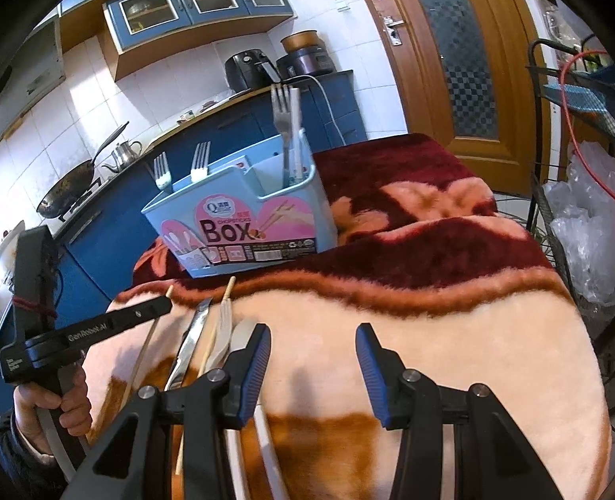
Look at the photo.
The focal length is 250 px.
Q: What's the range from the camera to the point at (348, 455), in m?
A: 0.09m
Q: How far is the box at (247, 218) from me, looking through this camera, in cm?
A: 21cm
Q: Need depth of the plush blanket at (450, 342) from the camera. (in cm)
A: 12cm
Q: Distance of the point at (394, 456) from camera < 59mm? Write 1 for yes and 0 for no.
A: 0
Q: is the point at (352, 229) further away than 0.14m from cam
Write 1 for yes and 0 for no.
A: 1
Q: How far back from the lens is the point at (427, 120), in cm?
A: 105cm
